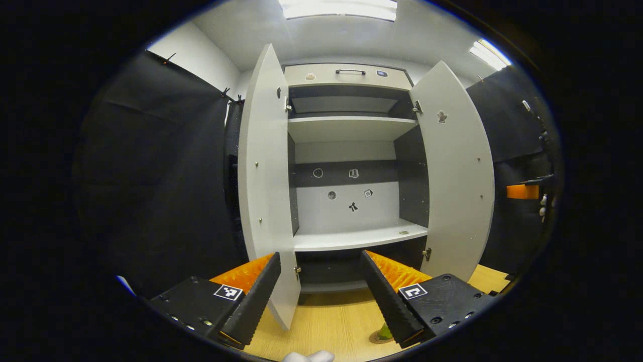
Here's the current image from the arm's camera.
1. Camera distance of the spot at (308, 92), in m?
0.519 metres.
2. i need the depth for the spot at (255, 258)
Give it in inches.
7.3 inches.
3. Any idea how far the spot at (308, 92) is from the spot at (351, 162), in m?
0.391 metres.
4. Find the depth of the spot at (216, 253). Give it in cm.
75.2 centimetres.
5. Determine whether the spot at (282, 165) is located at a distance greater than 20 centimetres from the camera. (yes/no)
Yes.
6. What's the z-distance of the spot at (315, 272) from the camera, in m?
0.543 metres.
